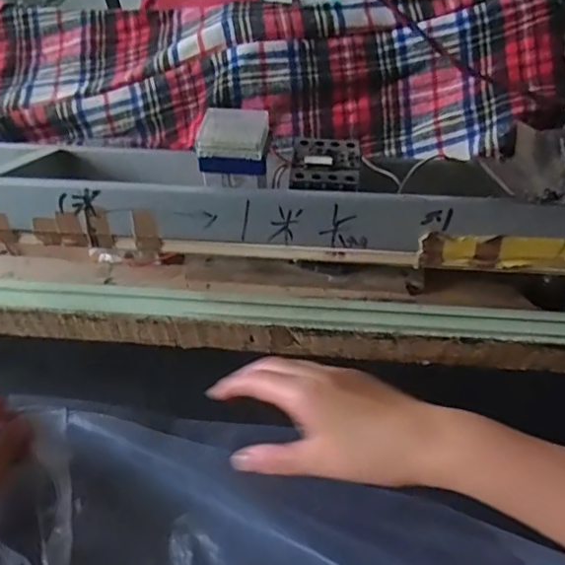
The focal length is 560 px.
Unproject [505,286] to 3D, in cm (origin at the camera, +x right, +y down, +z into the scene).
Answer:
(19.4, 0.3, 49.1)

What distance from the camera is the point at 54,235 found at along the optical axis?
450 mm

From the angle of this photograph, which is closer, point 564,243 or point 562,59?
point 564,243

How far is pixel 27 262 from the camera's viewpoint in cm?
54.1

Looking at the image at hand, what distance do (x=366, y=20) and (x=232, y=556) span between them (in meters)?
0.52

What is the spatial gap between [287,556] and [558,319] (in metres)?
0.28

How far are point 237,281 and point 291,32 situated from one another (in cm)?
27.4

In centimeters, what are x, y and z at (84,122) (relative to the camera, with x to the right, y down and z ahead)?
(-21.7, -17.5, 61.7)

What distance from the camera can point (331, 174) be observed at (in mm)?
444

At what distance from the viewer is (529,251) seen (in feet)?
1.35

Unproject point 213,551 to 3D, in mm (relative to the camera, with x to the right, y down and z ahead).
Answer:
(-45, 177, 372)

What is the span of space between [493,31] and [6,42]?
0.56 metres

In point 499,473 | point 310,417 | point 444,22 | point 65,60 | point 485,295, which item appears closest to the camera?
point 499,473

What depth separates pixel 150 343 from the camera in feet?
1.65

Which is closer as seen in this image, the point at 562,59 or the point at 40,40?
the point at 562,59

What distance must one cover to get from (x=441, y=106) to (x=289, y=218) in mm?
258

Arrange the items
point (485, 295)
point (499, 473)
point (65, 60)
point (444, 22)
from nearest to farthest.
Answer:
point (499, 473) → point (485, 295) → point (444, 22) → point (65, 60)

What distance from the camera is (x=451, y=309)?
46.9 cm

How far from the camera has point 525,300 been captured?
48.0 centimetres

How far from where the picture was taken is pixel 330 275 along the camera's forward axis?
1.616ft

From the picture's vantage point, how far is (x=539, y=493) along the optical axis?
11.77 inches

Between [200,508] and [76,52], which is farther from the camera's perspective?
[76,52]
